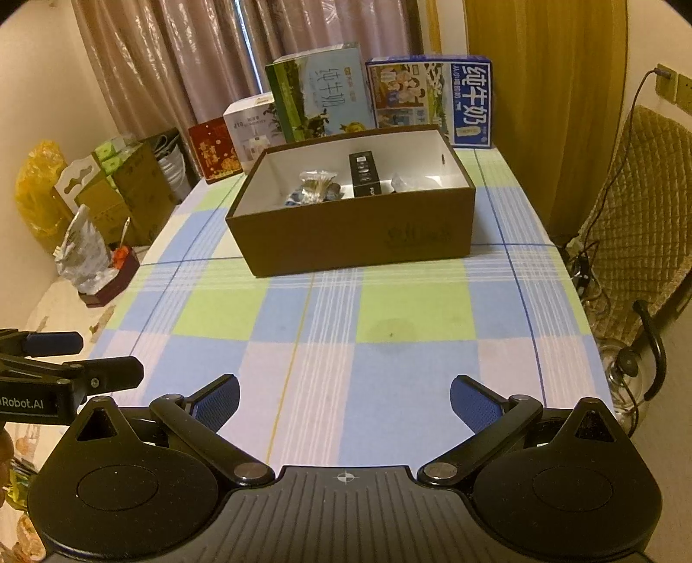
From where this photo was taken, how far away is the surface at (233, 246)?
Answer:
Depth: 22.6 inches.
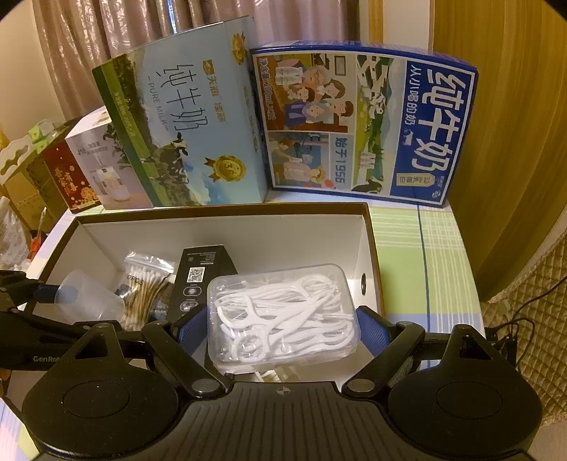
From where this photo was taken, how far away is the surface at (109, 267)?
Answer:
Depth: 12.8 inches.
